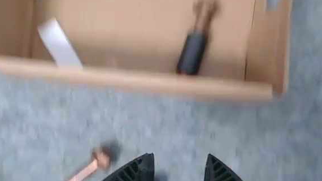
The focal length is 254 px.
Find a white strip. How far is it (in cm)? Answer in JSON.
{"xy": [58, 40], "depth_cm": 21.5}
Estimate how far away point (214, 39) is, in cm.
21.3
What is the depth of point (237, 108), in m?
0.212
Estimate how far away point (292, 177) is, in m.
0.209
